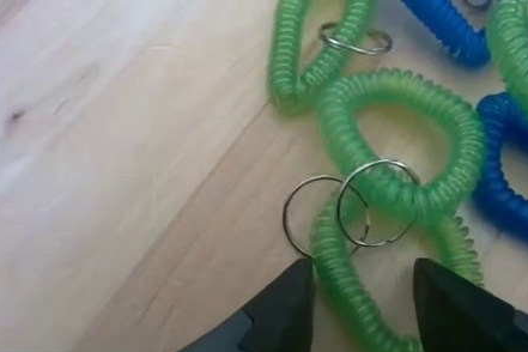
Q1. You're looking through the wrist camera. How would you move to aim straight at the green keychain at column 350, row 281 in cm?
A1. left: 0.2 centimetres and up: 0.1 centimetres

